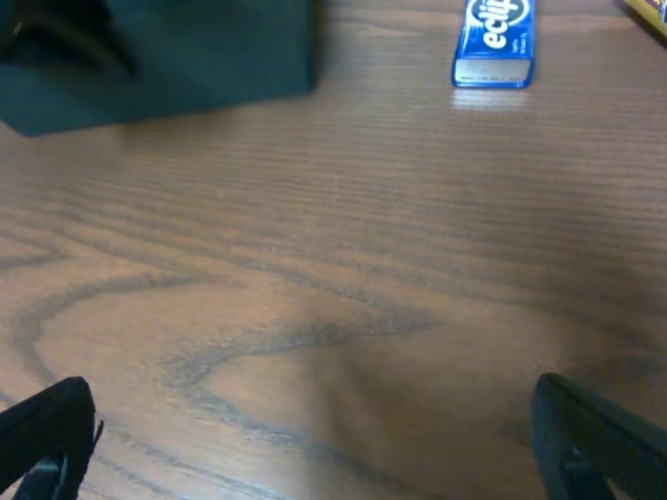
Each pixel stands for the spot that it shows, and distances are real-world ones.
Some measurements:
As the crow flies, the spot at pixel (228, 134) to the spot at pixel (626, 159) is 20.1 centimeters.
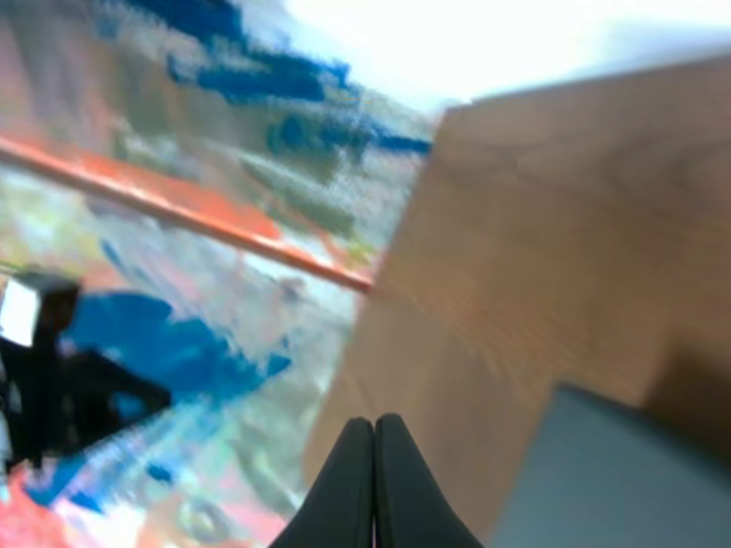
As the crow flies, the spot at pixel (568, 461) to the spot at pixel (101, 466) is 104.0 centimeters.
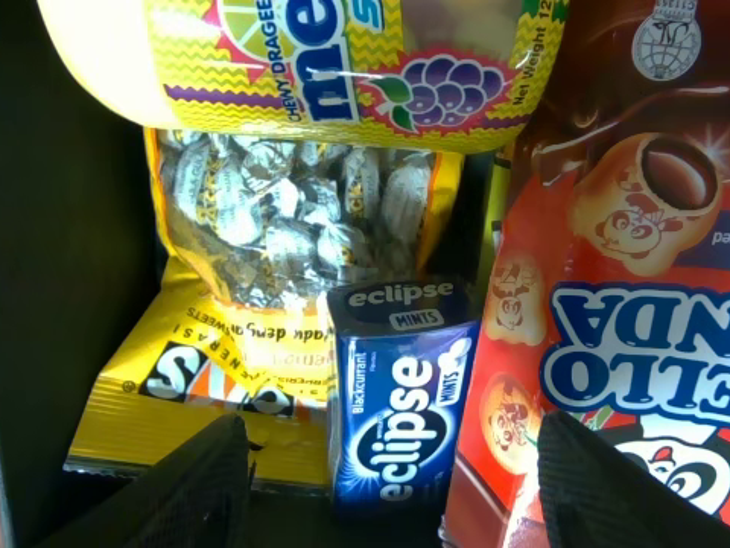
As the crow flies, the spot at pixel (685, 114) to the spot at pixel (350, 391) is 9.4 centimeters.
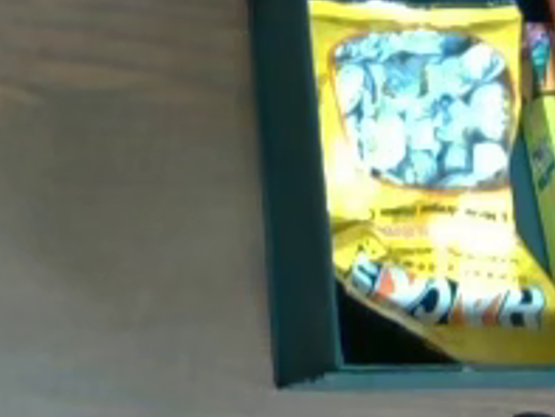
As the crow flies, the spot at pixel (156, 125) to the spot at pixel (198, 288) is 7.5 centimeters.
